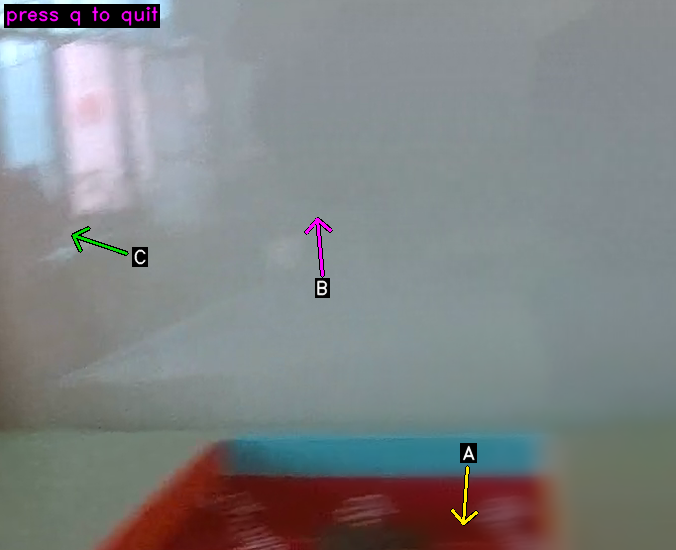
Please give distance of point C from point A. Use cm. 41.9cm.
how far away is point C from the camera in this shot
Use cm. 61.2cm.
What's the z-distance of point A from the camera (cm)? 34.6cm.
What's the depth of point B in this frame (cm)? 55.1cm.
